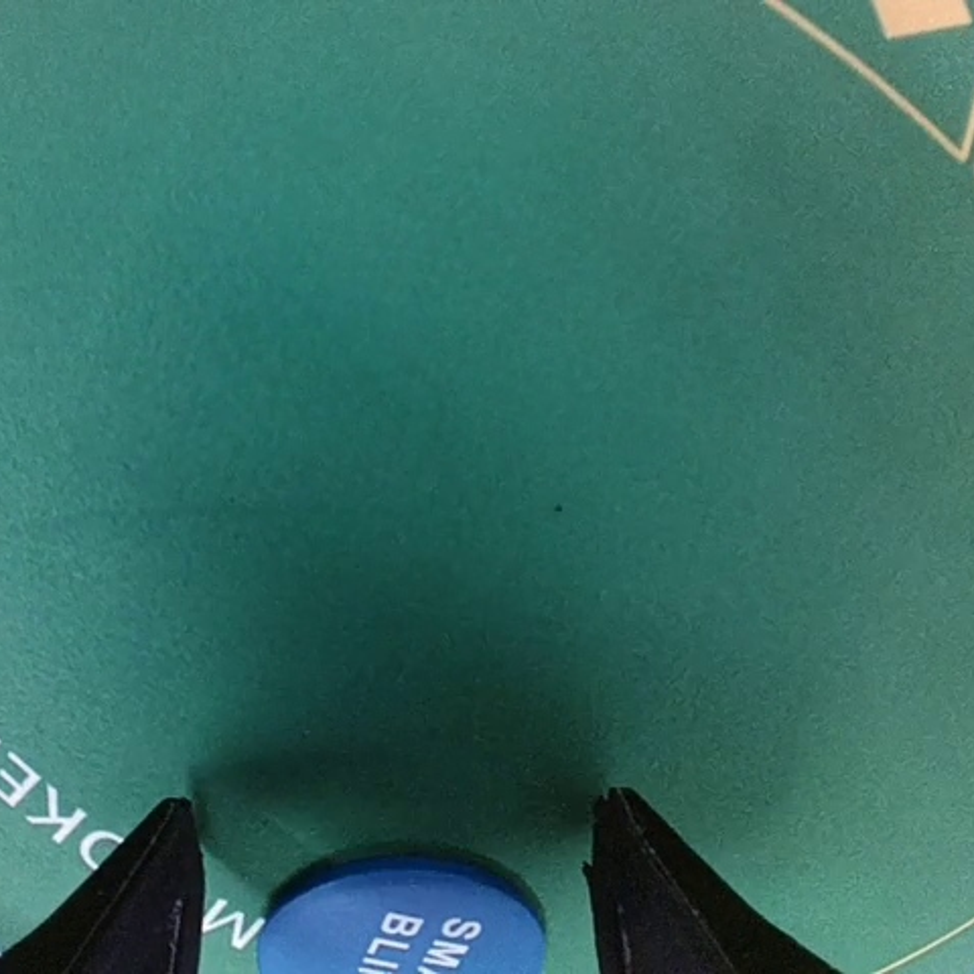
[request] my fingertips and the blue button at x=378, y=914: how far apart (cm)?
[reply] 1.7 centimeters
